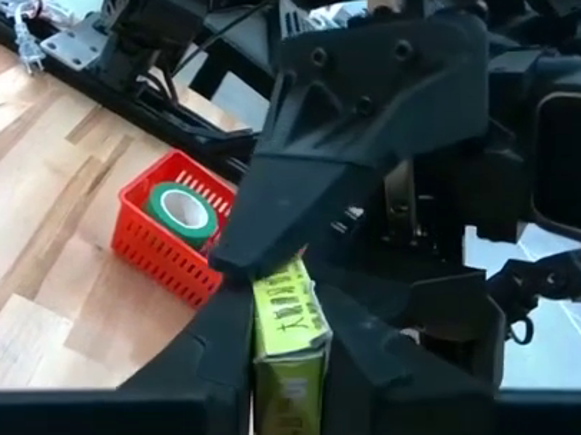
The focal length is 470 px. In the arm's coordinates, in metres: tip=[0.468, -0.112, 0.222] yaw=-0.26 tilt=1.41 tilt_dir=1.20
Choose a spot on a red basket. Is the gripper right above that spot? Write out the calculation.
Red basket: at (159, 243)
Going straight down, the gripper lands: below the picture
Gap right in the picture ≈ 0.020 m
Gap up in the picture ≈ 0.219 m
Picture right, in the arm's axes = (cos(yaw), sin(yaw)) = (cos(-0.26), sin(-0.26)) = (0.966, -0.257)
Picture up, in the arm's axes = (-sin(yaw), cos(yaw)) = (0.257, 0.966)
Move = gap right × picture right + gap up × picture up = 0.020 × (0.966, -0.257) + 0.219 × (0.257, 0.966) = (0.076, 0.206) m
Target = tip + move = (0.468, -0.112) + (0.076, 0.206) = (0.544, 0.094) m
Distance to move = √(0.076² + 0.206²) = 0.220 m
Lined up (within 0.02 m)? 0.220 ≥ 0.02, so no
